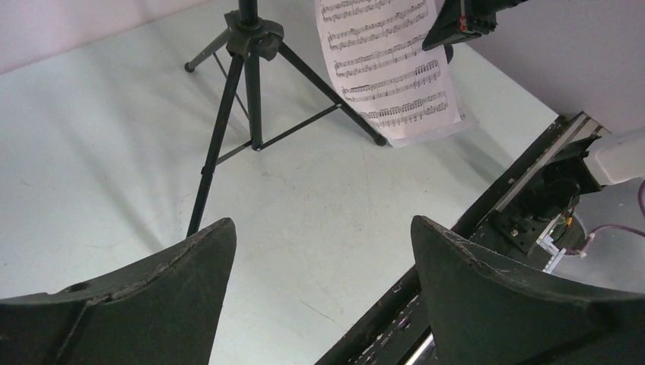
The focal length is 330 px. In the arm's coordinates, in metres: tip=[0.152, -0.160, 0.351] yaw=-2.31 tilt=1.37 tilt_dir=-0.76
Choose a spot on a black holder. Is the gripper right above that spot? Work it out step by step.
Black holder: pixel (252, 37)
Where the gripper would land: (288, 313)
Offset right in the image: about -0.062 m
Offset up in the image: about 0.240 m
Image right, in the arm's axes = (cos(yaw), sin(yaw)) = (cos(-2.31), sin(-2.31)) = (-0.674, -0.739)
Image up, in the arm's axes = (-sin(yaw), cos(yaw)) = (0.739, -0.674)
Move = offset right * image right + offset up * image up = -0.062 * (-0.674, -0.739) + 0.240 * (0.739, -0.674) = (0.219, -0.116) m
Goal = tip + move = (0.152, -0.160) + (0.219, -0.116) = (0.371, -0.276) m
Length of the move = sqrt(0.219^2 + (-0.116)^2) = 0.248 m
Lined up (within 0.02 m)? 0.248 >= 0.02, so no
